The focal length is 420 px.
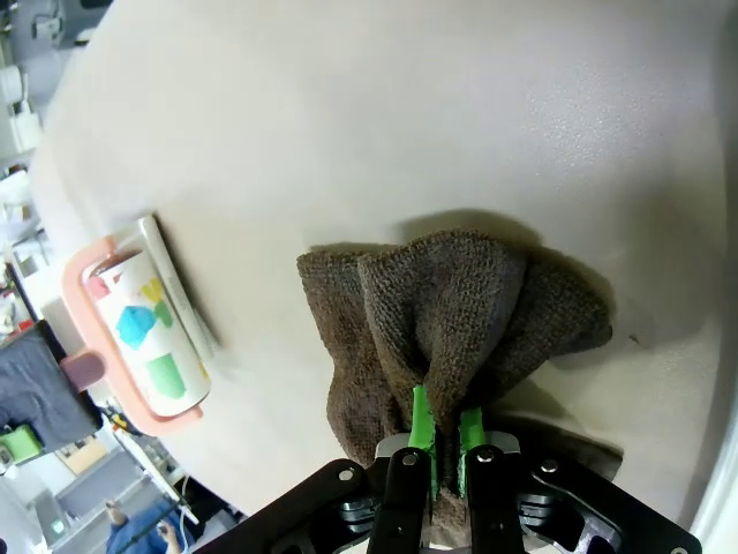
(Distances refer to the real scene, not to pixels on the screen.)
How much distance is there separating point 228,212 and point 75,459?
9.687 ft

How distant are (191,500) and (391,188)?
7.336ft

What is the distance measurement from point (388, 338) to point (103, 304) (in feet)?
0.567

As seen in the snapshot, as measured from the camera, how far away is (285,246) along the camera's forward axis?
18.2cm

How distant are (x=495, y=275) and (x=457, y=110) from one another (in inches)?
1.87

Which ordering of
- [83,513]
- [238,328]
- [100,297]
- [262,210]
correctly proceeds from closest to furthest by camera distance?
[262,210]
[100,297]
[238,328]
[83,513]

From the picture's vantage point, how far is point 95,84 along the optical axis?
0.224m

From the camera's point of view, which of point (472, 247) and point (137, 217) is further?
point (137, 217)

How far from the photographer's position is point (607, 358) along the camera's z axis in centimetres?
11.6

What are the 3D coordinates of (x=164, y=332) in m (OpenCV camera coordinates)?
(-0.117, 0.025, 0.229)

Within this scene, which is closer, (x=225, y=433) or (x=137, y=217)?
(x=137, y=217)

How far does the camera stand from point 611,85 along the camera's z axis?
0.081 meters

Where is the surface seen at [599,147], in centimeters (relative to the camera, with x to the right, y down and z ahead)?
(6.0, -3.6, 9.1)

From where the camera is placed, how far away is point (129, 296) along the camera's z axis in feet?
0.697

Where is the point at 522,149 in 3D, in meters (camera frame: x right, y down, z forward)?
(0.043, -0.038, 0.104)

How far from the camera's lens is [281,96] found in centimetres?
14.2

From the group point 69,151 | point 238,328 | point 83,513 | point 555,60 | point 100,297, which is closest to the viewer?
point 555,60

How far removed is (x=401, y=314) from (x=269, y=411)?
0.189 meters

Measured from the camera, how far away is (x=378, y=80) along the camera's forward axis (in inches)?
4.65

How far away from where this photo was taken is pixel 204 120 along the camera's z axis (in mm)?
174

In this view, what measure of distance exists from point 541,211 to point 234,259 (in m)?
0.156

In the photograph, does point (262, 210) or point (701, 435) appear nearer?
point (701, 435)

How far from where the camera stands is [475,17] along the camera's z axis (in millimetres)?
92
